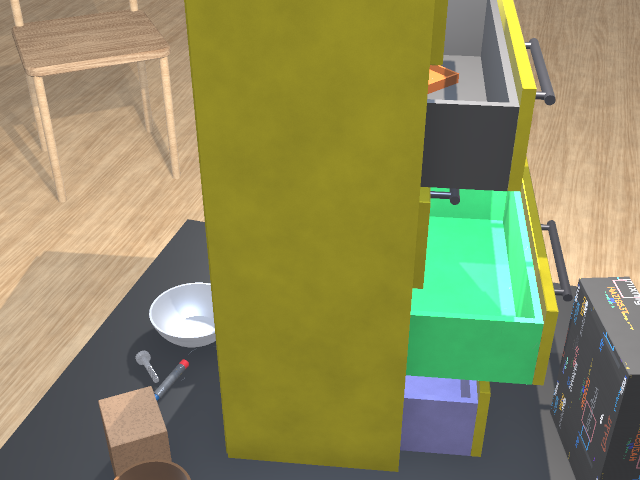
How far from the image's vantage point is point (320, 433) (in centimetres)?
95.8

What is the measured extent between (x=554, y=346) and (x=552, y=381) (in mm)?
72

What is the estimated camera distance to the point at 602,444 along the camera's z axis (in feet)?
2.901

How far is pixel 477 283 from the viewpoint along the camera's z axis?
1.058 meters

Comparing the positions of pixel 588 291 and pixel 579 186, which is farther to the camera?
pixel 579 186

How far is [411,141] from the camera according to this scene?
2.419 feet

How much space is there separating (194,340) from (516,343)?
44.7 centimetres

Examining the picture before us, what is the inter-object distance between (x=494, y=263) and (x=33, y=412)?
62.6cm

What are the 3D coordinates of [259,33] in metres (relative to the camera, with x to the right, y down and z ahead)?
(-0.051, -0.173, 0.696)

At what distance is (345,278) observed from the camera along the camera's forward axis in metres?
0.830

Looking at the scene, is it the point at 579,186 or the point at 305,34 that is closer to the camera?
the point at 305,34

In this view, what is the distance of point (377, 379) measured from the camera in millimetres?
901

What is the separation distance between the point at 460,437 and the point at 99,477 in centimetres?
42.5

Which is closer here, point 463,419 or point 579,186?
point 463,419

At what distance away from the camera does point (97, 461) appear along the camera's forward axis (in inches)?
39.14

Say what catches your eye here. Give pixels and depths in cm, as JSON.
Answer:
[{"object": "bowl", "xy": [185, 315], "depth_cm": 121.0}, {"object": "bolt", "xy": [144, 361], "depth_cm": 112.0}]

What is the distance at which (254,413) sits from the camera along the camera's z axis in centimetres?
95.1

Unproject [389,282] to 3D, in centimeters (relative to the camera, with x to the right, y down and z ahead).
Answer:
(6.9, 4.2, 82.7)
